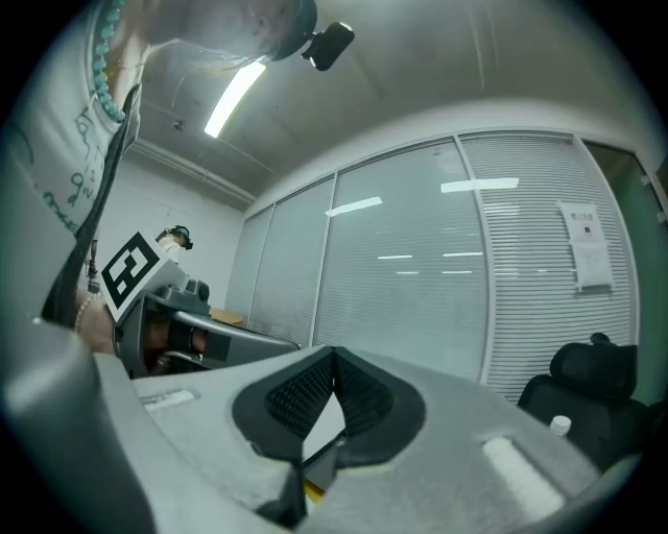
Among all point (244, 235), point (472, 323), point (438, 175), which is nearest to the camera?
point (472, 323)

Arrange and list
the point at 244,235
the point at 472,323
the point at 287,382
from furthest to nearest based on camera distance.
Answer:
the point at 244,235 → the point at 472,323 → the point at 287,382

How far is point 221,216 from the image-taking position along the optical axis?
96.12 inches

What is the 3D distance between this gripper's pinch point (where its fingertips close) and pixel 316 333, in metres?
1.174

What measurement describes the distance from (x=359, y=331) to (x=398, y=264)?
49.7 cm

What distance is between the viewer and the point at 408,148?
3.471ft

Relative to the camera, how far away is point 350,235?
1.214 m

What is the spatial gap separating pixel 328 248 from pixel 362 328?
0.691 metres

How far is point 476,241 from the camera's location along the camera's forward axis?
687 millimetres

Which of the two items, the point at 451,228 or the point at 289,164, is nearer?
the point at 451,228

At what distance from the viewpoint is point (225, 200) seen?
250.2 centimetres

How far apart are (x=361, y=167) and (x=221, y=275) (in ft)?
8.842

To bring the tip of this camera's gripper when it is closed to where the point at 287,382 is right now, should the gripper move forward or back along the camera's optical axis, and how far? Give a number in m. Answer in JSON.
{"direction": "back", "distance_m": 0.042}

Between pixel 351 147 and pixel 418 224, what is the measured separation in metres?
1.250

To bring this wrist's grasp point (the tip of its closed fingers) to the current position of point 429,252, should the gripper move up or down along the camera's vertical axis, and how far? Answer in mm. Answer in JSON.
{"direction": "up", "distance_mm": 147}

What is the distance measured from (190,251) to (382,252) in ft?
9.305

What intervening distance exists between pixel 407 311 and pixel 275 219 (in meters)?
1.945

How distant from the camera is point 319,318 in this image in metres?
1.193

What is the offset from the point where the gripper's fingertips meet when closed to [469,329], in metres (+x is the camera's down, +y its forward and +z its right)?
(0.251, 0.517, 0.682)

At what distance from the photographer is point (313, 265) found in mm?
1363

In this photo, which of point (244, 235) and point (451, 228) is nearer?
point (451, 228)

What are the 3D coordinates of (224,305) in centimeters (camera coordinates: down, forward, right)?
(63.6, 239.7, -193.8)

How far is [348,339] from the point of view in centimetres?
101.3

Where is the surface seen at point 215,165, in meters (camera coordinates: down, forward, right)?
(-1.885, 2.136, -2.175)

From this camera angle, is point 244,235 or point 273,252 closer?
point 273,252

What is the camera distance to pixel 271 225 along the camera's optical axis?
202.9 centimetres

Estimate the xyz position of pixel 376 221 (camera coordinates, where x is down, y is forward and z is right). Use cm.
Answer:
(-34.6, 110.3, 29.9)
